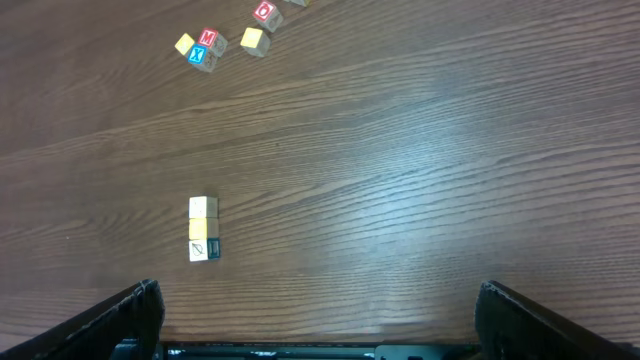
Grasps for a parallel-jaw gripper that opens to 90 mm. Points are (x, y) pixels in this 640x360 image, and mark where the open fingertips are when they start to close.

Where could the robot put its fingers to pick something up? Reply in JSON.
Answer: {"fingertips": [[239, 44], [276, 53]]}

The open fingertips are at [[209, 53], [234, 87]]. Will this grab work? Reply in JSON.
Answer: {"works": false, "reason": "finger_hits_object"}

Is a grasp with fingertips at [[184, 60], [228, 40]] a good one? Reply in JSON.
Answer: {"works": true}

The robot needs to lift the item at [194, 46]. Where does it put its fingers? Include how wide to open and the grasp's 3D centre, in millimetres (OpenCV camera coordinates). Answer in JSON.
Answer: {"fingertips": [[189, 68], [218, 29]], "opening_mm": 82, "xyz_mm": [-191, -220, 547]}

